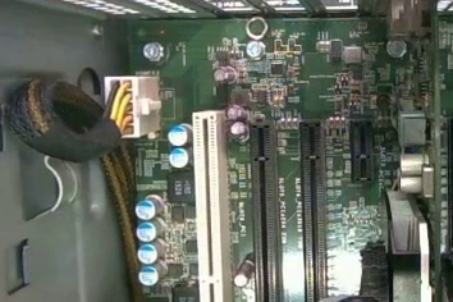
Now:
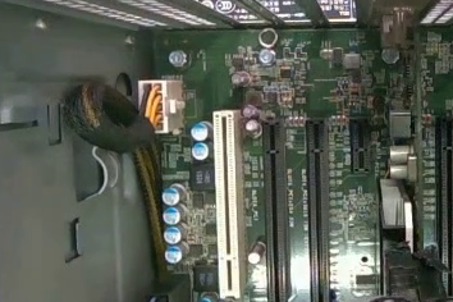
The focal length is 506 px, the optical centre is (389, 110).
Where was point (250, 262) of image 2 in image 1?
[236, 285]
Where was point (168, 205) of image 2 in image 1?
[142, 219]
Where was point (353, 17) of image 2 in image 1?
[354, 4]
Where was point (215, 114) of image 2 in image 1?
[195, 115]
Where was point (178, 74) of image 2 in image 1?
[154, 70]
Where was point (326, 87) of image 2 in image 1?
[323, 85]
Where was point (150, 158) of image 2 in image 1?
[121, 165]
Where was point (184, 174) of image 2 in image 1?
[162, 184]
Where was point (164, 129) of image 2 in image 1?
[135, 133]
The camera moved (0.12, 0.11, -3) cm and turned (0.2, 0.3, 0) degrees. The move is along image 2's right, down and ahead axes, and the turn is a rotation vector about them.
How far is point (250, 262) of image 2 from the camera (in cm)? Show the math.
Same point in image 1: (236, 285)
Lens distortion: small
Corrected for the turn = (236, 285) rotated by (-0.2, -0.3, 0) degrees = (233, 287)
Parallax in y = 287 - 262 = 25 px
Pixels from centre = 287 - 110 = 177 px
Depth = (focal length × move down - pixels from centre × move ahead) / parallax = (506 × 0.11 - 177 × (-3)) / 25 = (55.66 - (-531)) / 25 = 586.66 / 25 = 23.5 cm
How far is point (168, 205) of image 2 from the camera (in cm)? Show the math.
Same point in image 1: (142, 219)
Lens distortion: small
Corrected for the turn = (142, 219) rotated by (-0.2, -0.3, 0) degrees = (139, 221)
Parallax in x = 139 - 168 = -29 px
Pixels from centre = 139 - 389 = -250 px
Depth = (focal length × move right - pixels from centre × move ahead) / parallax = (506 × 0.12 - (-250) × (-3)) / (-29) = (60.72 - 750) / (-29) = -689.28 / (-29) = 23.8 cm
